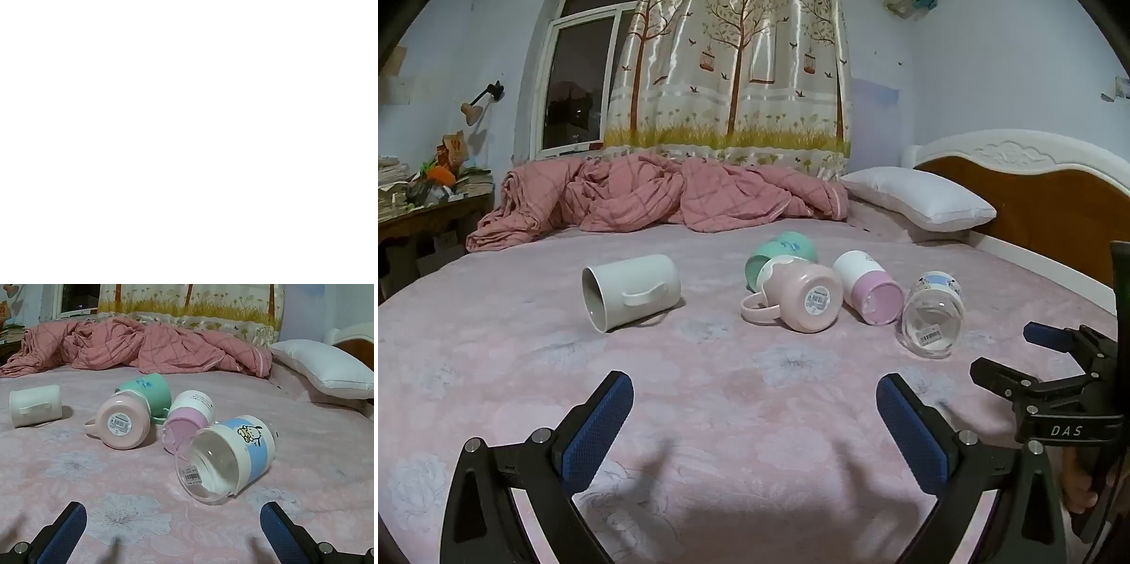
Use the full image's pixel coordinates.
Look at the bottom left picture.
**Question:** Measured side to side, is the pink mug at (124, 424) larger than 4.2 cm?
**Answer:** yep

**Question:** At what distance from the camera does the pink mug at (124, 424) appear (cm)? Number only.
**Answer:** 29.2

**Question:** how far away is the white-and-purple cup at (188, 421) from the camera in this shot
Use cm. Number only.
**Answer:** 27.3

